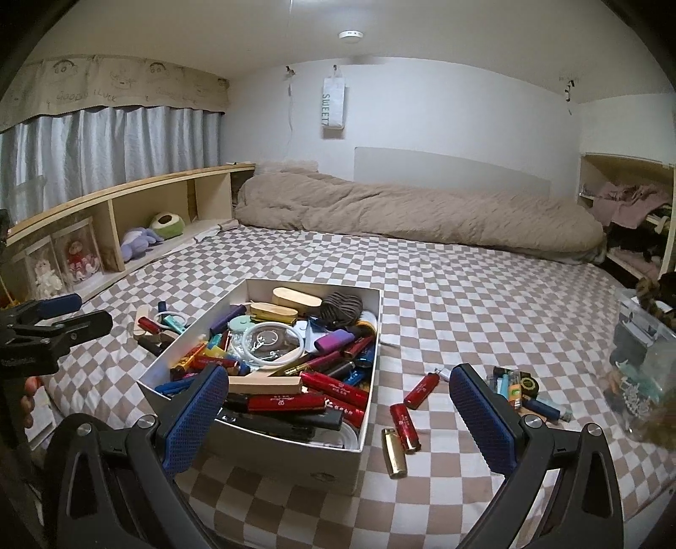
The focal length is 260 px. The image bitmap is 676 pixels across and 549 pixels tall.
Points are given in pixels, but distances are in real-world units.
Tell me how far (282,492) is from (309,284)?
0.34 m

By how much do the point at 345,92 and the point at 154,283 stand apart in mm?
1302

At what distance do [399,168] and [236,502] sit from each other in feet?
4.75

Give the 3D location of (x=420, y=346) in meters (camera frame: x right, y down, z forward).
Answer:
(0.154, 0.107, 0.478)

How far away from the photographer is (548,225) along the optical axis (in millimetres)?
884

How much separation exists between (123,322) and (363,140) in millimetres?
1343

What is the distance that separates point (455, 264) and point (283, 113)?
125.7 cm

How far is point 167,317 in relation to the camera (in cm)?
47.0

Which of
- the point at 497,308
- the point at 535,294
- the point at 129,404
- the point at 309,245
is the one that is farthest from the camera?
the point at 309,245

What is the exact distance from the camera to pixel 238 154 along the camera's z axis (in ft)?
4.62

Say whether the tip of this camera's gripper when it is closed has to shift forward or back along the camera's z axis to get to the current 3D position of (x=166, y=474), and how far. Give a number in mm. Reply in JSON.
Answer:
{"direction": "back", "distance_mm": 84}

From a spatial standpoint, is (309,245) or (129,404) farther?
(309,245)

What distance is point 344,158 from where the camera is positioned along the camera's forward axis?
1308 mm

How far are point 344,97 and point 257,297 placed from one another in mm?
1257

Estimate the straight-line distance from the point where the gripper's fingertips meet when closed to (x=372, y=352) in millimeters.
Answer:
234

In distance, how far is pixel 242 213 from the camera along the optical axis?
1.19m

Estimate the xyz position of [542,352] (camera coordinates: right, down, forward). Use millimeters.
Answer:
(435, 133, 425)

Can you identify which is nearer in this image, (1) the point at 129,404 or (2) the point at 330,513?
(2) the point at 330,513

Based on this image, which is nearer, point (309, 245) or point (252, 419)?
point (252, 419)

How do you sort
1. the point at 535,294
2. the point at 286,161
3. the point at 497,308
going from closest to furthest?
1. the point at 497,308
2. the point at 535,294
3. the point at 286,161

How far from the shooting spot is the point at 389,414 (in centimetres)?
34.0

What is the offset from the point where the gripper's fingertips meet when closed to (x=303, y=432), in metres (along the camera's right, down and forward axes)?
(-0.035, 0.095, 0.086)

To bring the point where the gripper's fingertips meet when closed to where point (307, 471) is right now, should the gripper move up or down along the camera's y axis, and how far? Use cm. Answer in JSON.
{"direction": "down", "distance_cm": 14.2}

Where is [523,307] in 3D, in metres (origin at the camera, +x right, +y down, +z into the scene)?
(0.511, 0.046, 0.597)

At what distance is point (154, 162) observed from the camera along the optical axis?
91.2cm

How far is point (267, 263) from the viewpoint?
2.754 feet

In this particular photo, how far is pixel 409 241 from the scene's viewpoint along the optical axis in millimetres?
1071
